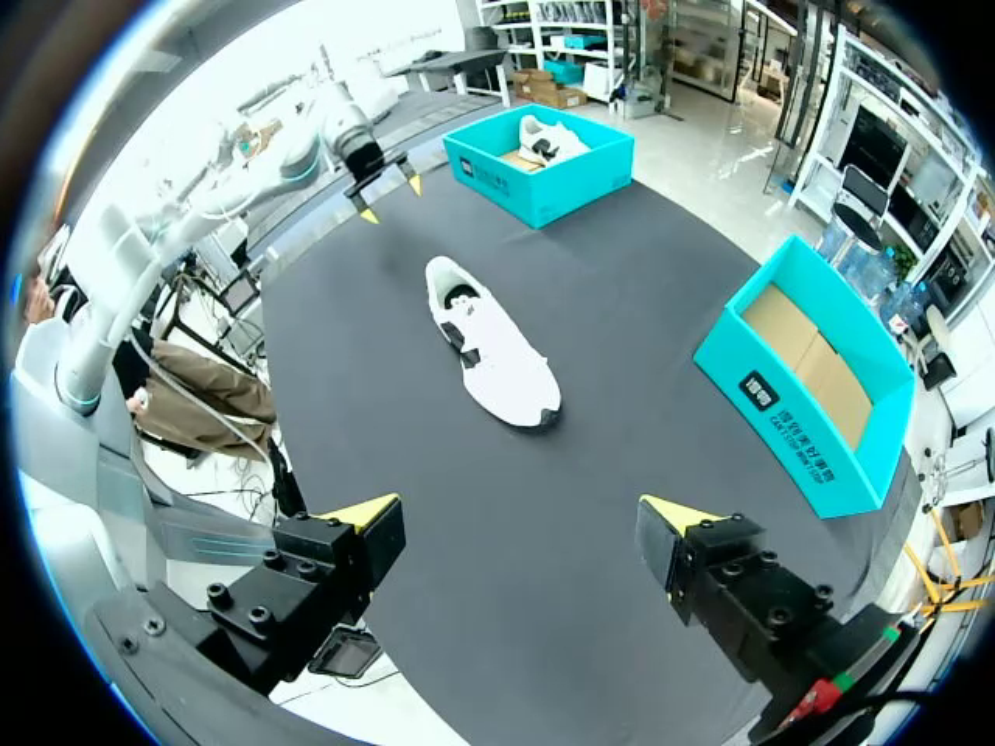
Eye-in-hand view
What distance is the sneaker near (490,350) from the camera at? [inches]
It's roughly 17.5 in from the lens.
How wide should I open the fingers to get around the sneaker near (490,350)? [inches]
Something like 3.8 in.
